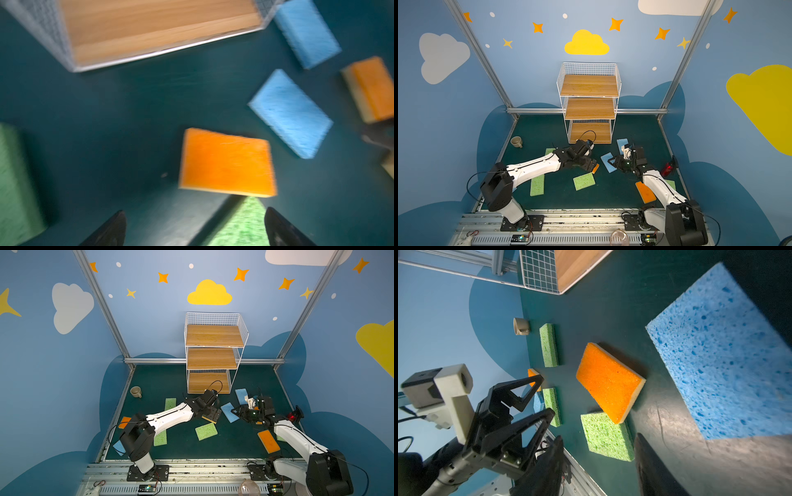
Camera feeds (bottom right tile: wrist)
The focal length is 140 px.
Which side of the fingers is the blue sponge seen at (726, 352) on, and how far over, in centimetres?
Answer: 10.4 cm right.
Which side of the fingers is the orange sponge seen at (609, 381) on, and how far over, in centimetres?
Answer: 2.1 cm right.
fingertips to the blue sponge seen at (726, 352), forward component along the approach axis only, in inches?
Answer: 1.5 in.
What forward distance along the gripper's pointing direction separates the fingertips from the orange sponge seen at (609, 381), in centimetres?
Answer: 10.8 cm.
